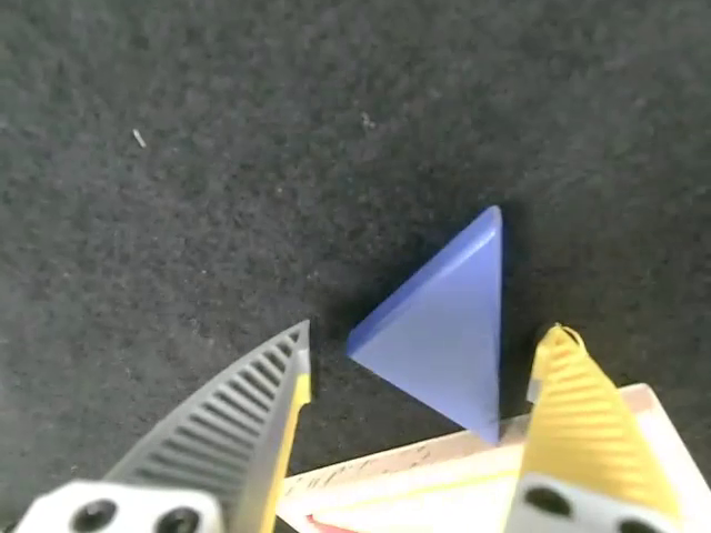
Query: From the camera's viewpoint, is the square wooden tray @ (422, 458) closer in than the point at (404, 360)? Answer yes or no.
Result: no
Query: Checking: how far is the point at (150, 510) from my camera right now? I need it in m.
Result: 0.071m
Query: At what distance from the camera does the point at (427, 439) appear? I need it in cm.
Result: 14.7cm
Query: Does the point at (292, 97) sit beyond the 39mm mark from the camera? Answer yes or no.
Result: yes
